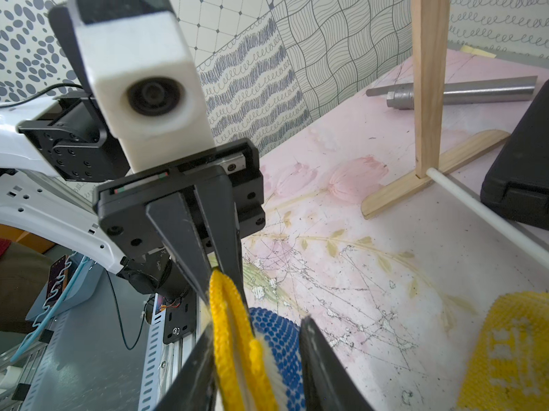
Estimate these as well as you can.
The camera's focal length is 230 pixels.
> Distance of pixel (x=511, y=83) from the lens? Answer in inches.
approximately 15.0 inches
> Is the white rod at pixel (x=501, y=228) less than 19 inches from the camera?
yes
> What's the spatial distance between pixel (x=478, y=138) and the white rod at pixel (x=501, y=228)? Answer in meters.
approximately 0.154 meters
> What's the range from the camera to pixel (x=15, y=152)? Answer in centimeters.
approximately 19.7 centimeters
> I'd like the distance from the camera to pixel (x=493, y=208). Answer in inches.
approximately 11.9 inches
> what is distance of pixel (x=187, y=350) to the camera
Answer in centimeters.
approximately 39.5 centimeters
